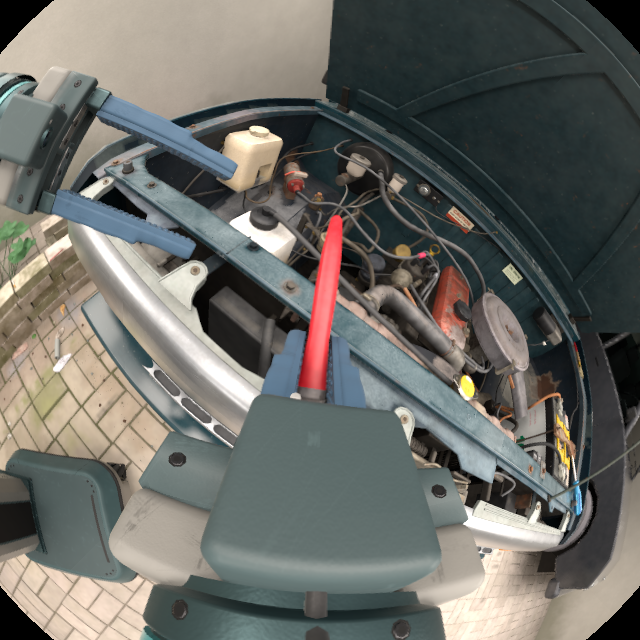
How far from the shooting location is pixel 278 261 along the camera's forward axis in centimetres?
31.6

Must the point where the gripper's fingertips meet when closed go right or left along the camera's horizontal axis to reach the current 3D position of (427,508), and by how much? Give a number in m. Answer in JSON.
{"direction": "right", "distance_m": 0.018}

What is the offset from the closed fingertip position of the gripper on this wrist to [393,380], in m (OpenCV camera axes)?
(0.092, 0.058, 0.125)

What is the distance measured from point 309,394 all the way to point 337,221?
121 millimetres

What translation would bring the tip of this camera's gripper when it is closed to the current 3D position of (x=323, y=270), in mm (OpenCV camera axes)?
(4, -49, -8)

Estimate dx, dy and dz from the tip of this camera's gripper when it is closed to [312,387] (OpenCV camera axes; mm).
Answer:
(-2, 22, -29)

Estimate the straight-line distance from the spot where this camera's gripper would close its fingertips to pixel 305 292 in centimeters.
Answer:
14.8

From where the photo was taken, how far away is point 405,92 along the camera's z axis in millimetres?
530

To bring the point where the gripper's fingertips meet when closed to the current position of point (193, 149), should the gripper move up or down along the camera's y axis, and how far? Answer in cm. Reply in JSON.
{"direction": "up", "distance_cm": 11.4}

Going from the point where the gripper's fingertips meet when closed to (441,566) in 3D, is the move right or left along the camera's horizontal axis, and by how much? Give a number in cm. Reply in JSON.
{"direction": "right", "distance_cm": 2.7}

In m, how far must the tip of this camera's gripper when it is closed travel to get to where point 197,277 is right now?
0.187

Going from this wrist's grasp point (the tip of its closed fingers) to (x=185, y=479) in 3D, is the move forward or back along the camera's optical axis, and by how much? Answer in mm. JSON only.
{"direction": "back", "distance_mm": 124}

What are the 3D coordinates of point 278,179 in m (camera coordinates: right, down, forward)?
(-0.149, -0.505, 0.797)

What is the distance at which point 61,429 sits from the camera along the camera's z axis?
0.592 m

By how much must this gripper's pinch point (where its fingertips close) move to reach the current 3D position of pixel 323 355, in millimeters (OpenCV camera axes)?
(4, 4, -23)

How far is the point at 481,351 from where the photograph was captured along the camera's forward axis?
701 millimetres

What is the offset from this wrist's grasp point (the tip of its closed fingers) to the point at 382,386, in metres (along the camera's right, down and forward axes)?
(0.080, 0.066, 0.130)

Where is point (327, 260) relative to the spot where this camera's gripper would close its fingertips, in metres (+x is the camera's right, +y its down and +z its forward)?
(0.007, -0.056, -0.005)
